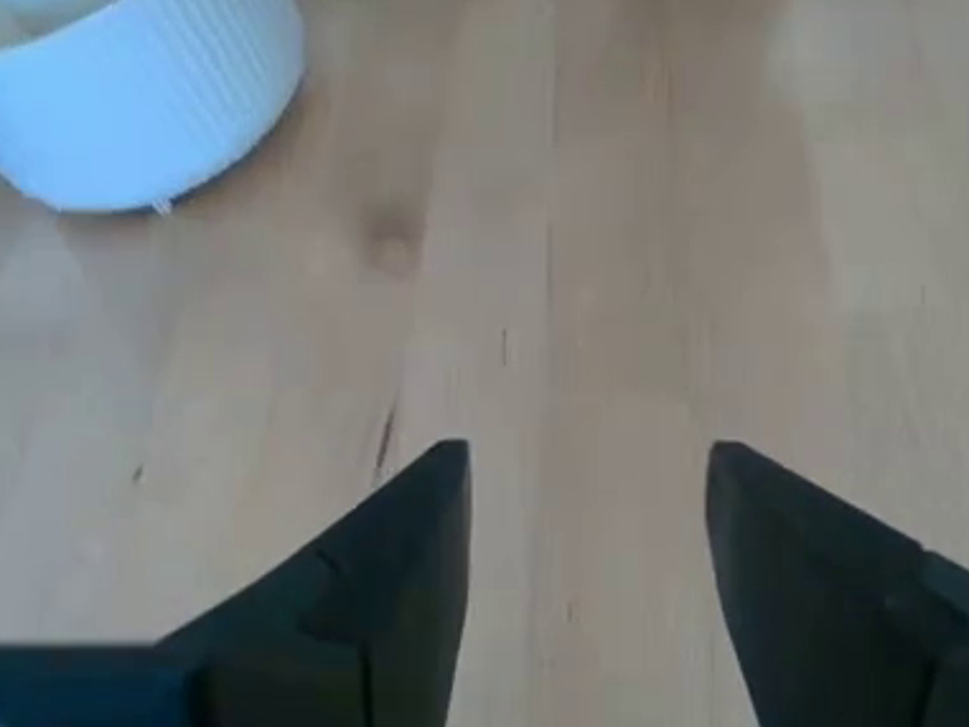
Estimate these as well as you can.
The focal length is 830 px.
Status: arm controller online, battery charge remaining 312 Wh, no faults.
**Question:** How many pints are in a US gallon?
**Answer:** There are 8 US pints in a US gallon.

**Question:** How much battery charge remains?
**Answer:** 312 Wh

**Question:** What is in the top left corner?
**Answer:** It is a pale blue, round, ribbed object that looks like a container or lid, partly out of view.

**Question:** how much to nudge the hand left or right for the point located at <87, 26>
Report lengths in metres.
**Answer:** Best guess: 0.151m left.

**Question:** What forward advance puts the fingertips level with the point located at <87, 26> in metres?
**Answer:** Around 0.189m forward.

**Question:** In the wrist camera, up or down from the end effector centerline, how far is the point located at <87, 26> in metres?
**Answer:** I'd say 0.063m up.

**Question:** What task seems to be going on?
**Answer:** Unclear; perhaps reaching for a tabletop object.

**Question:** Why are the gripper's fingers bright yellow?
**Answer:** They aren't yellow; they're dark, nearly black.

